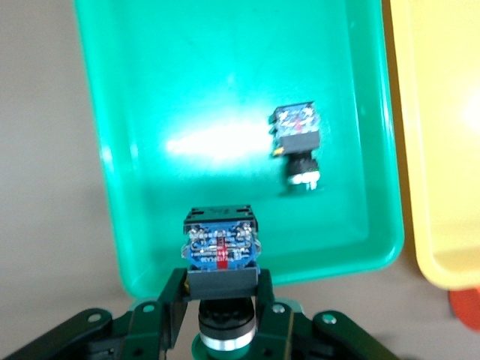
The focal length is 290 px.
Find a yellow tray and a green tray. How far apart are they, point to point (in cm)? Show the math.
Yellow tray: pixel (437, 33), depth ≈ 27.1 cm
Green tray: pixel (190, 75), depth ≈ 26.4 cm
Offset in the image plane ≈ 23.5 cm
Depth offset = 27.1 - 26.4 = 0.7 cm
Total distance = sqrt(offset in the image plane^2 + depth offset^2) = sqrt(23.5^2 + 0.7^2) = 23.5 cm
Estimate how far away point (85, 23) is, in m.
0.232
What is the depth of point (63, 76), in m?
0.259
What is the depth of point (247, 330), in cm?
14.2
